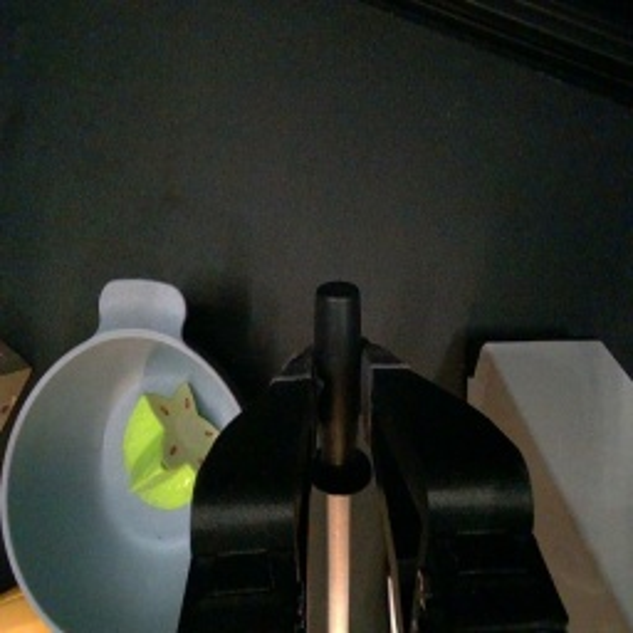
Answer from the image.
<question>Which is more close to camera, the blue bowl located at x=112, y=458 or the spot located at x=335, y=349?</question>
<answer>The spot located at x=335, y=349</answer>
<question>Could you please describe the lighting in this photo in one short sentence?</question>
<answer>The lighting is dim, with much of the scene in shadow.</answer>
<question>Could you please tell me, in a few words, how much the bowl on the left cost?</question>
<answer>I can't tell from the photo.</answer>
<question>Please compute the straight-line distance between pixel x=503, y=127 and the blue bowl located at x=112, y=458.</question>
<answer>29.1 cm</answer>
<question>Need to know how much deeper pixel x=505, y=90 is than pixel x=446, y=518.</question>
<answer>17.8 cm</answer>
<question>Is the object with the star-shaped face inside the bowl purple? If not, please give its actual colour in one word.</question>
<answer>Green</answer>
